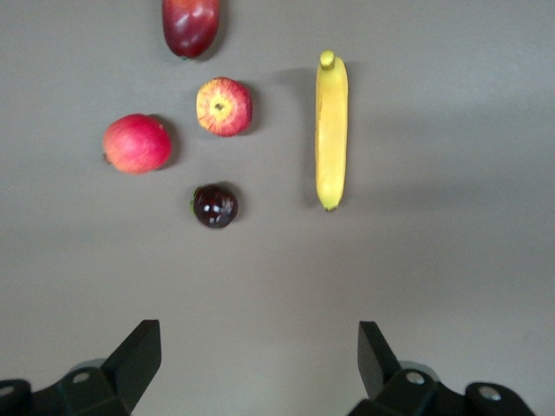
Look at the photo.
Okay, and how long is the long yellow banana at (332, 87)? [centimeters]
19 centimeters.
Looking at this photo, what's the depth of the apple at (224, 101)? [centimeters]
Close to 39 centimeters.
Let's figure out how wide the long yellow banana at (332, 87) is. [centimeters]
I'd say 4 centimeters.
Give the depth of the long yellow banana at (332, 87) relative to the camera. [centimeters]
Its depth is about 38 centimeters.
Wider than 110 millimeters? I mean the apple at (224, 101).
no
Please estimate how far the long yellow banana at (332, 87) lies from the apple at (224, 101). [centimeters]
Approximately 13 centimeters.
